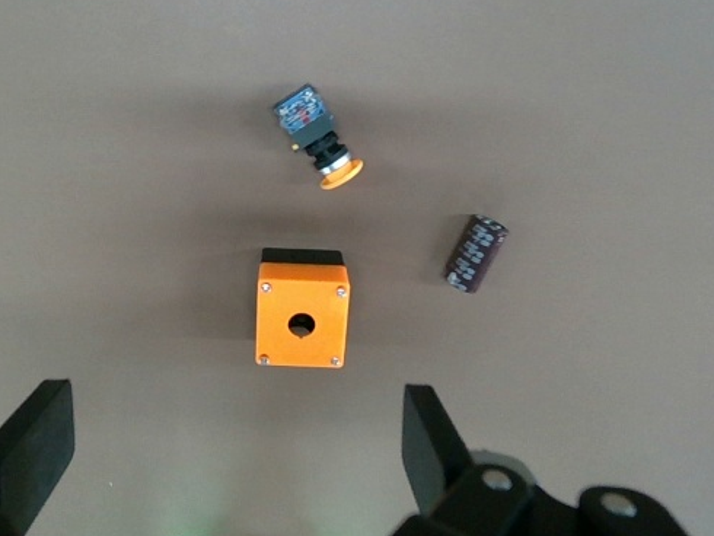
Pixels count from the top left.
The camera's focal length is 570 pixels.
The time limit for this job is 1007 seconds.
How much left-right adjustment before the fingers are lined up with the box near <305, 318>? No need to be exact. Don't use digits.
thirty-four millimetres to the right
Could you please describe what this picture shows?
An orange and black box with a round hole, a dark cylinder with pale markings, and a small part with a blue label and an orange end lie on a plain grey surface, with dark gripper fingers at the bottom edge.
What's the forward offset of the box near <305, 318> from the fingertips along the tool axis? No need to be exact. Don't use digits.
two hundred ninety-nine millimetres
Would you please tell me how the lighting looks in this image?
The lighting is soft and fairly even, with diffuse shadows around the objects.
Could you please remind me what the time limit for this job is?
The time limit is 1007 seconds.
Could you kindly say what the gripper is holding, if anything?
The gripper isn't holding anything; its fingers are open and empty.
